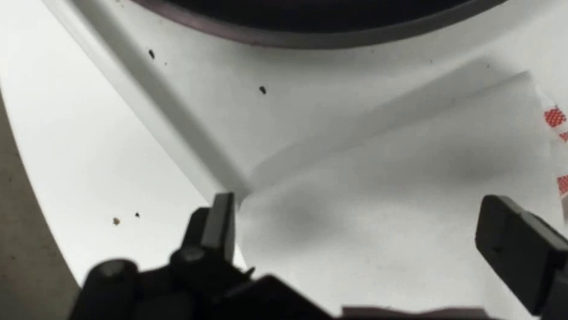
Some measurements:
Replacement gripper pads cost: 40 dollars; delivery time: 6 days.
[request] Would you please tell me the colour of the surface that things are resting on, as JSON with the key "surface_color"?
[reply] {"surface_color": "white"}
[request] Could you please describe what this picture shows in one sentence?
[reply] Two black gripper fingers reach over a white surface with a folded white sheet of cloth or paper, a few small dark specks, and part of a dark, round-edged object at the top.
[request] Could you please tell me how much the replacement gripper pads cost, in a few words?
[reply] 40 dollars
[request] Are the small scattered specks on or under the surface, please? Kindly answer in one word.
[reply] On
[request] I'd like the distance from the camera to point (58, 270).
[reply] approximately 113.4 cm
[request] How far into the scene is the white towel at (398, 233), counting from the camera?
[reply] approximately 21.7 cm
